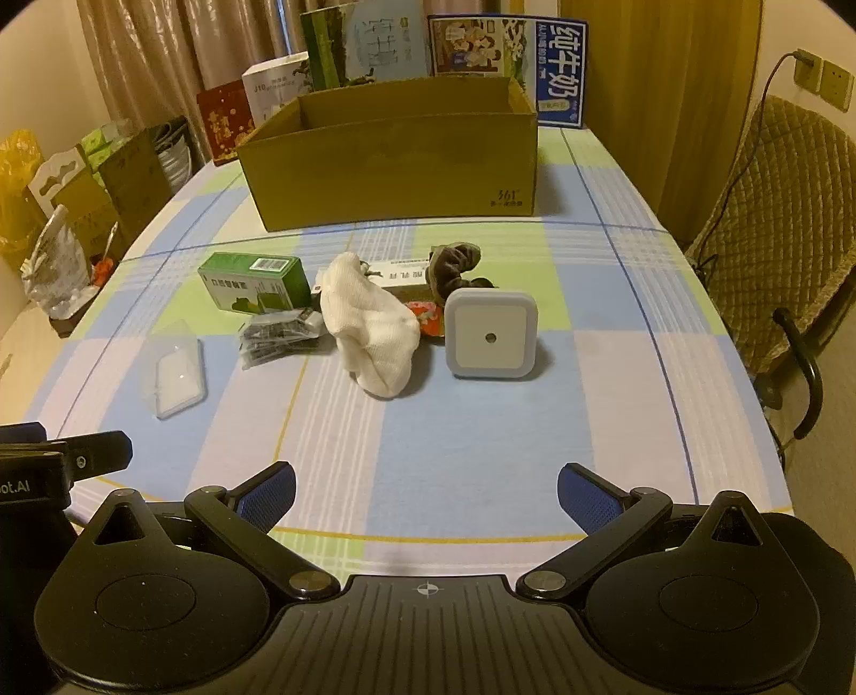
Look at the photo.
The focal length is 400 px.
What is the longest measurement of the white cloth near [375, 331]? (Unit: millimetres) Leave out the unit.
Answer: 89
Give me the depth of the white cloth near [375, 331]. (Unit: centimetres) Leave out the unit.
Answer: 27.3
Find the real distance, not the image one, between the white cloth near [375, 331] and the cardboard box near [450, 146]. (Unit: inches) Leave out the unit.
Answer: 9.4
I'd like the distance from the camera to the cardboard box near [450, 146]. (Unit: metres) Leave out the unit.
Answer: 0.374
